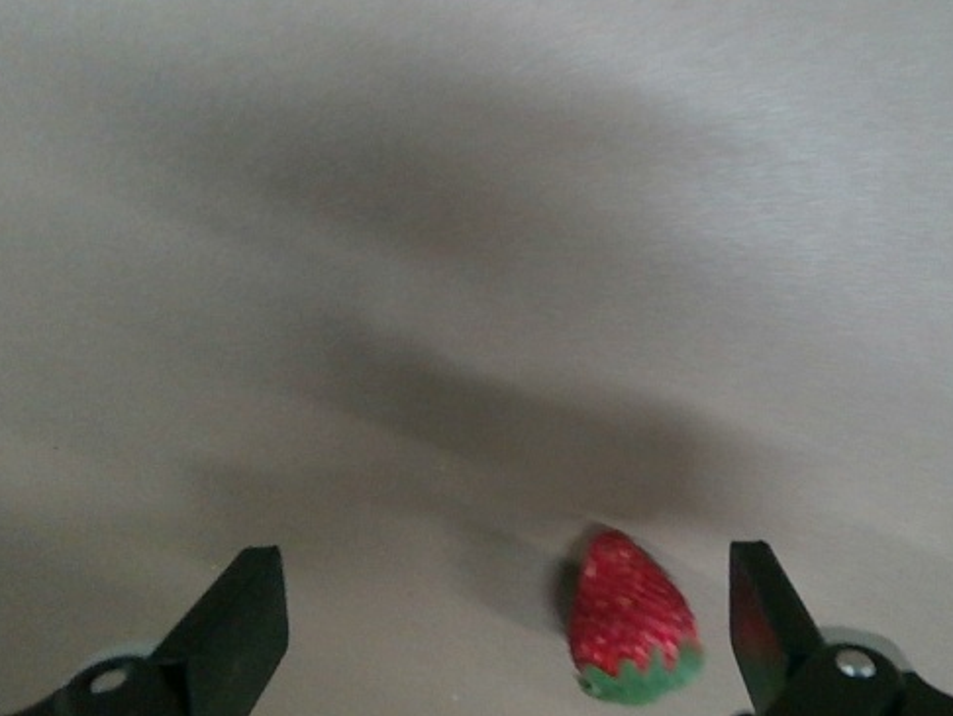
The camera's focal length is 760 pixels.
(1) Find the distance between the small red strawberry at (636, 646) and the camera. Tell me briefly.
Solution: Depth: 16.5 cm.
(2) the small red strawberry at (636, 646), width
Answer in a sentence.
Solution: It measures about 2.8 cm.
